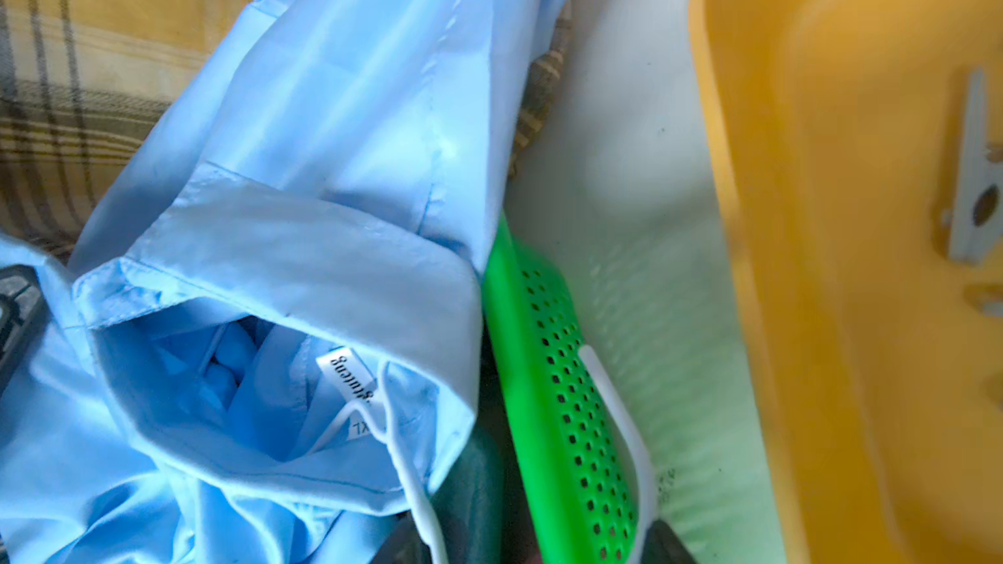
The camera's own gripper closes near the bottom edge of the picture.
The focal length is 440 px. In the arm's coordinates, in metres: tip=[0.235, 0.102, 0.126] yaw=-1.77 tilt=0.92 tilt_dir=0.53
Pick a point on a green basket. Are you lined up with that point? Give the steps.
Green basket: at (549, 380)
Spot straight below the gripper: (714, 463)
Offset right in the image ≈ -0.019 m
Offset up in the image ≈ 0.032 m
Image right, in the arm's axes = (cos(yaw), sin(yaw)) = (cos(-1.77), sin(-1.77)) = (-0.198, -0.980)
Image up, in the arm's axes = (-sin(yaw), cos(yaw)) = (0.980, -0.198)
Move = offset right × image right + offset up × image up = -0.019 × (-0.198, -0.980) + 0.032 × (0.980, -0.198) = (0.035, 0.012) m
Goal = tip + move = (0.235, 0.102) + (0.035, 0.012) = (0.270, 0.114) m
Length of the move = √(0.035² + 0.012²) = 0.037 m
Lined up (within 0.02 m)? 0.037 ≥ 0.02, so no
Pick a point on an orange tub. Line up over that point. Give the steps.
Orange tub: at (847, 312)
Spot straight below the gripper: (714, 463)
Offset right in the image ≈ 0.050 m
Offset up in the image ≈ 0.054 m
Image right, in the arm's axes = (cos(yaw), sin(yaw)) = (cos(-1.77), sin(-1.77)) = (-0.198, -0.980)
Image up, in the arm's axes = (-sin(yaw), cos(yaw)) = (0.980, -0.198)
Move = offset right × image right + offset up × image up = 0.050 × (-0.198, -0.980) + 0.054 × (0.980, -0.198) = (0.043, -0.060) m
Goal = tip + move = (0.235, 0.102) + (0.043, -0.060) = (0.278, 0.042) m
Length of the move = √(0.043² + (-0.060)²) = 0.074 m
Lined up to begin with (within 0.02 m)? 0.074 ≥ 0.02, so no
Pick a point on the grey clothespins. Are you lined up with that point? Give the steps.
Grey clothespins: at (974, 237)
Spot straight below the gripper: (714, 463)
Offset right in the image ≈ 0.083 m
Offset up in the image ≈ 0.072 m
Image right, in the arm's axes = (cos(yaw), sin(yaw)) = (cos(-1.77), sin(-1.77)) = (-0.198, -0.980)
Image up, in the arm's axes = (-sin(yaw), cos(yaw)) = (0.980, -0.198)
Move = offset right × image right + offset up × image up = 0.083 × (-0.198, -0.980) + 0.072 × (0.980, -0.198) = (0.054, -0.096) m
Goal = tip + move = (0.235, 0.102) + (0.054, -0.096) = (0.289, 0.006) m
Length of the move = √(0.054² + (-0.096)²) = 0.110 m
Lined up (within 0.02 m)? 0.110 ≥ 0.02, so no
